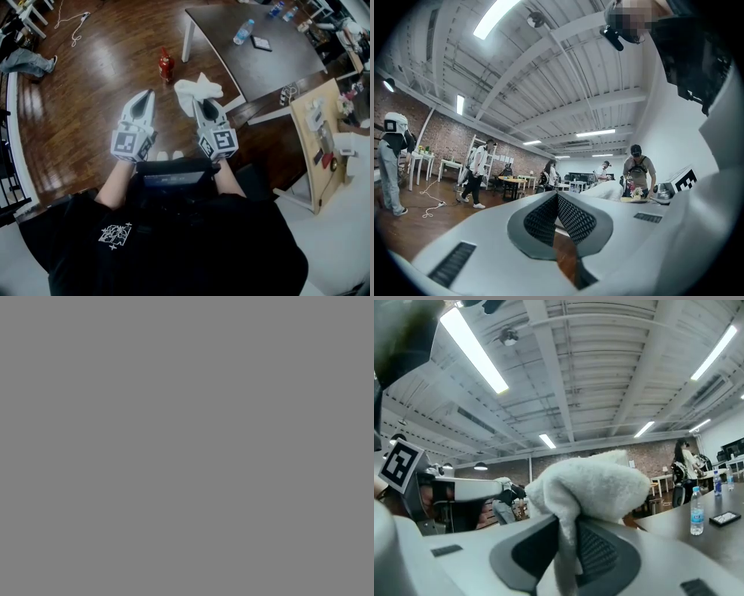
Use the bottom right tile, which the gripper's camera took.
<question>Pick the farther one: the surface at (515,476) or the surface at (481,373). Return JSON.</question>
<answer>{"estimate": "surface at (515,476)"}</answer>
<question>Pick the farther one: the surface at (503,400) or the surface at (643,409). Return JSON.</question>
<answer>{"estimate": "surface at (643,409)"}</answer>
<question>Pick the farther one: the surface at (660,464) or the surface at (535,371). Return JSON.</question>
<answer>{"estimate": "surface at (660,464)"}</answer>
